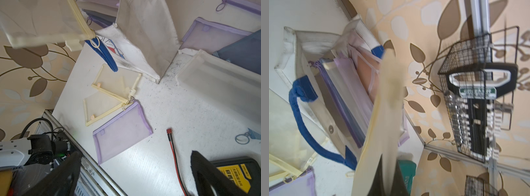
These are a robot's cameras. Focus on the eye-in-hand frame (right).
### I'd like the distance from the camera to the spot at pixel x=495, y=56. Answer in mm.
343 millimeters

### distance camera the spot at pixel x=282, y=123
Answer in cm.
27.6 centimeters

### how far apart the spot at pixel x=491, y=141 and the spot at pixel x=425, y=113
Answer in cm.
33.8 centimeters

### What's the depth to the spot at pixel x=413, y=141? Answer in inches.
30.6 inches

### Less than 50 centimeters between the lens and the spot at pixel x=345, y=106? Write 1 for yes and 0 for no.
1

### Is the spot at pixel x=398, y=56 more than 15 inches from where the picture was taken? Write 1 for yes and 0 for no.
1

